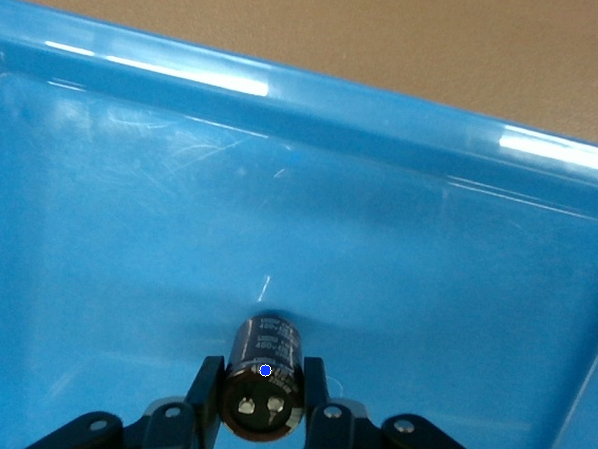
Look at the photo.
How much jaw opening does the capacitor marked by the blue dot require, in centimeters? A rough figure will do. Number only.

3

